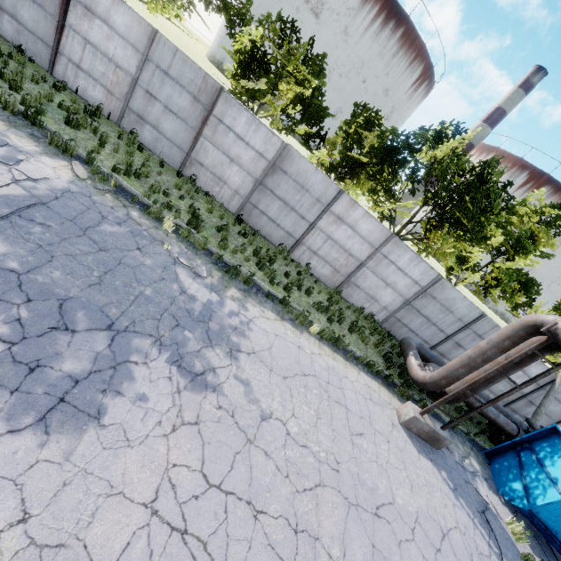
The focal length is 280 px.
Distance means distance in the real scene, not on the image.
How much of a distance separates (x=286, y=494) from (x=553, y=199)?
9281 cm

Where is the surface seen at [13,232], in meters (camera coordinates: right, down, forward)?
(-5.04, -0.91, 5.40)

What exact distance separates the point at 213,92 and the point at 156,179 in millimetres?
3858

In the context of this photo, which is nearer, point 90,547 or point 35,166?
point 90,547

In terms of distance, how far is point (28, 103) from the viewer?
8388mm

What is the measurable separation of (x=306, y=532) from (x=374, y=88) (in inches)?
3081

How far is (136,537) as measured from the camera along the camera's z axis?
3.56 meters

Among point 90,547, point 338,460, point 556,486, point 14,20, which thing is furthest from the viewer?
point 14,20

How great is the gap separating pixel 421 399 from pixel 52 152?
47.3 feet

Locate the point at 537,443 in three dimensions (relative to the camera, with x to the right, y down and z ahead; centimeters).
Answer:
(915, 579, 1011)

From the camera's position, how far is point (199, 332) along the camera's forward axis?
21.5ft

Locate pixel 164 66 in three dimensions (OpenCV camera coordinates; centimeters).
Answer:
(-424, -780, 1034)

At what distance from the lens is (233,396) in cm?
592

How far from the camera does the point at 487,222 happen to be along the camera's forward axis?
1262 centimetres

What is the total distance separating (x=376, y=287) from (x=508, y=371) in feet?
19.0

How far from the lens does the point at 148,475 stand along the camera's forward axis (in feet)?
13.4

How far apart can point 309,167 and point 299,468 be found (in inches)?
393

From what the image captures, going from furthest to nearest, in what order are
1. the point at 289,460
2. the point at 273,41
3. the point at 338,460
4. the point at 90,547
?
the point at 273,41 > the point at 338,460 > the point at 289,460 > the point at 90,547

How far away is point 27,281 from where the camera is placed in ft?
16.1

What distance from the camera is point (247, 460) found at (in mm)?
5139

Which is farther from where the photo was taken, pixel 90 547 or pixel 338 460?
pixel 338 460

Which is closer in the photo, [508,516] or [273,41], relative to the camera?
[508,516]

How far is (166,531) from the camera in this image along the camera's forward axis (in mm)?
3783
